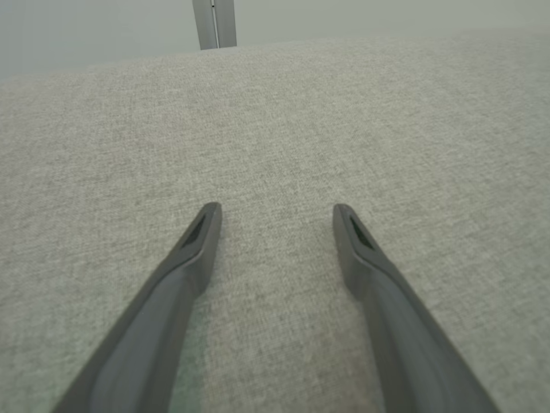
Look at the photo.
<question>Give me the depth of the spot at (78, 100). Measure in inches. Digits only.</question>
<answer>6.7</answer>
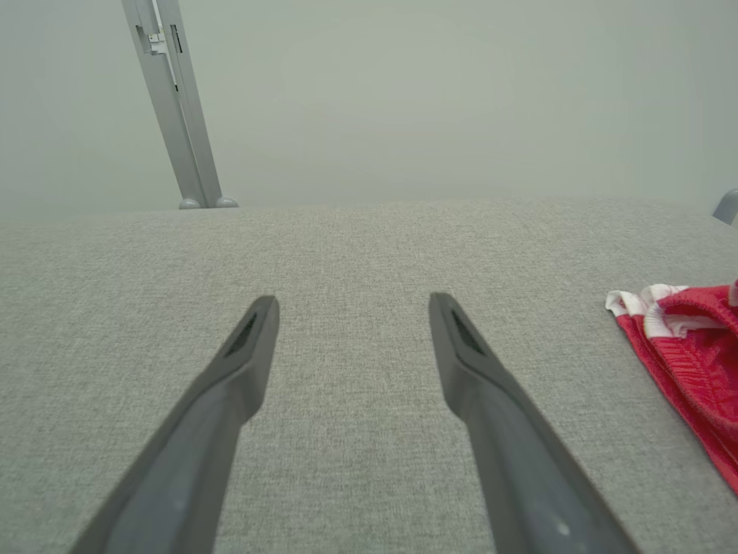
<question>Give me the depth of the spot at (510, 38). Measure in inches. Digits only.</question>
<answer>21.4</answer>
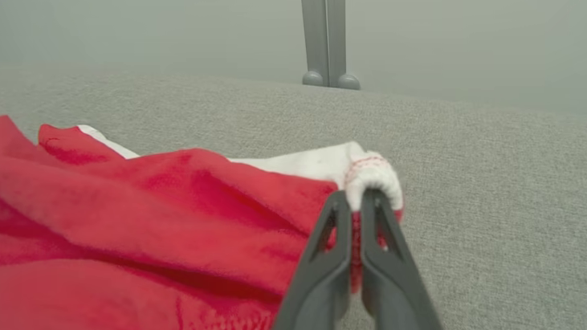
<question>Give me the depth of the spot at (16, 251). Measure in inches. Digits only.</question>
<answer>7.1</answer>
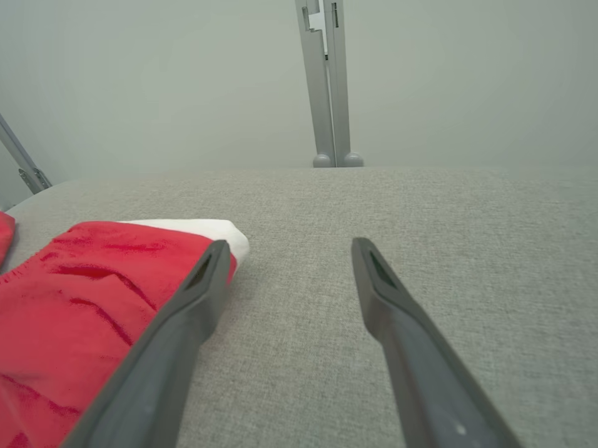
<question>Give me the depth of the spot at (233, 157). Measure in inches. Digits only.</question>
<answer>28.3</answer>
